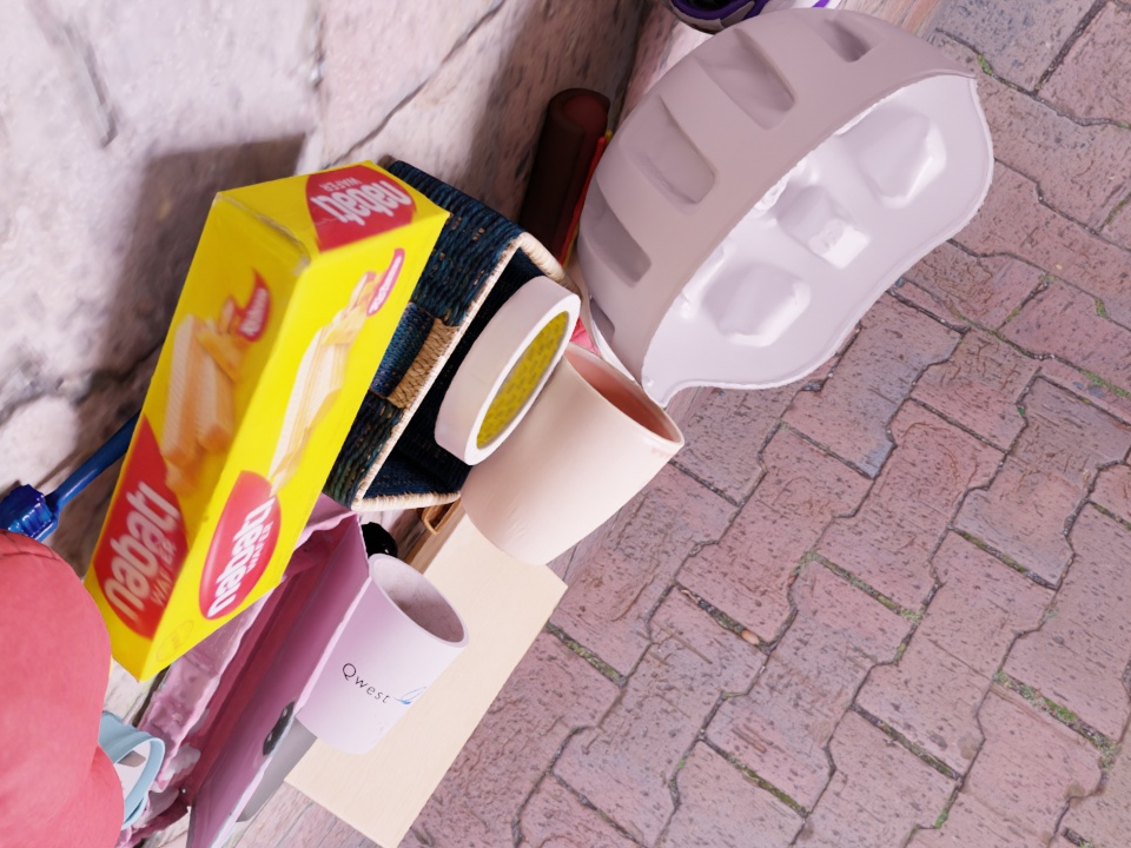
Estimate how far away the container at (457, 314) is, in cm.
54.8
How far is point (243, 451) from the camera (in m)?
0.39
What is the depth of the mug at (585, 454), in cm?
60.0
